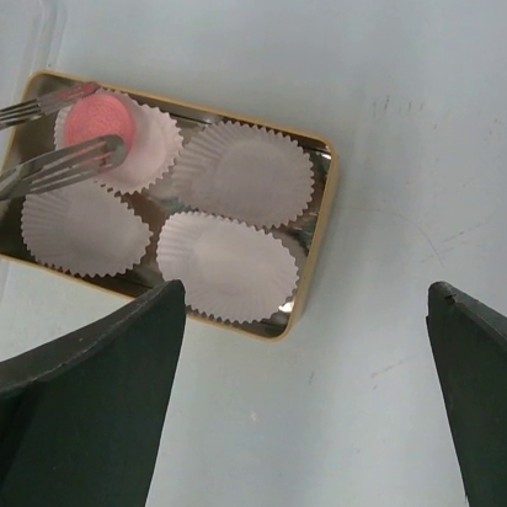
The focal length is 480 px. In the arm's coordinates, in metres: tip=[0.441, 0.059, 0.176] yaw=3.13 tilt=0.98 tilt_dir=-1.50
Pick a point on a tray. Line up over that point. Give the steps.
Tray: pixel (324, 202)
Going straight down, the gripper lands at: (339, 285)
Error right in the picture ≈ -0.006 m
Error up in the picture ≈ 0.047 m
Picture right, in the arm's axes = (cos(yaw), sin(yaw)) = (cos(3.13), sin(3.13)) = (-1.000, 0.012)
Picture up, in the arm's axes = (-sin(yaw), cos(yaw)) = (-0.012, -1.000)
Move = error right × picture right + error up × picture up = -0.006 × (-1.000, 0.012) + 0.047 × (-0.012, -1.000) = (0.005, -0.047) m
New position = tip + move = (0.441, 0.059) + (0.005, -0.047) = (0.446, 0.012) m
Length of the move = √(0.005² + (-0.047)²) = 0.047 m
Lined up before moving (within 0.02 m)? 0.047 ≥ 0.02, so no
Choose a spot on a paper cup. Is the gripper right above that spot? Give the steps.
Paper cup: pixel (153, 145)
Going straight down, the gripper lands at: (339, 285)
Error right in the picture ≈ -0.109 m
Error up in the picture ≈ 0.084 m
Picture right, in the arm's axes = (cos(yaw), sin(yaw)) = (cos(3.13), sin(3.13)) = (-1.000, 0.012)
Picture up, in the arm's axes = (-sin(yaw), cos(yaw)) = (-0.012, -1.000)
Move = error right × picture right + error up × picture up = -0.109 × (-1.000, 0.012) + 0.084 × (-0.012, -1.000) = (0.108, -0.085) m
New position = tip + move = (0.441, 0.059) + (0.108, -0.085) = (0.549, -0.026) m
Length of the move = √(0.108² + (-0.085)²) = 0.137 m
Lined up (within 0.02 m)? 0.137 ≥ 0.02, so no
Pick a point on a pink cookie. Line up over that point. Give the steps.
Pink cookie: pixel (97, 123)
Going straight down, the gripper lands at: (339, 285)
Error right in the picture ≈ -0.144 m
Error up in the picture ≈ 0.098 m
Picture right, in the arm's axes = (cos(yaw), sin(yaw)) = (cos(3.13), sin(3.13)) = (-1.000, 0.012)
Picture up, in the arm's axes = (-sin(yaw), cos(yaw)) = (-0.012, -1.000)
Move = error right × picture right + error up × picture up = -0.144 × (-1.000, 0.012) + 0.098 × (-0.012, -1.000) = (0.143, -0.100) m
New position = tip + move = (0.441, 0.059) + (0.143, -0.100) = (0.584, -0.041) m
Length of the move = √(0.143² + (-0.100)²) = 0.174 m
Lined up before moving (within 0.02 m)? 0.174 ≥ 0.02, so no
